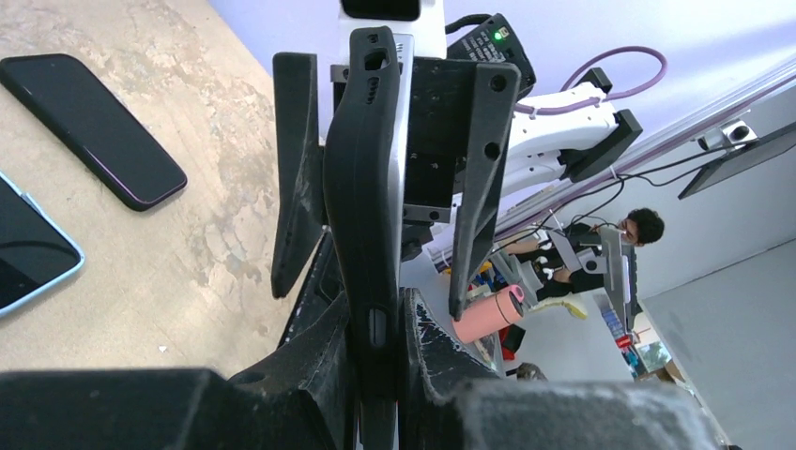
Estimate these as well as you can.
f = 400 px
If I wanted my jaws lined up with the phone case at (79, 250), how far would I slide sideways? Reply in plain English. 22.9cm left, approximately.
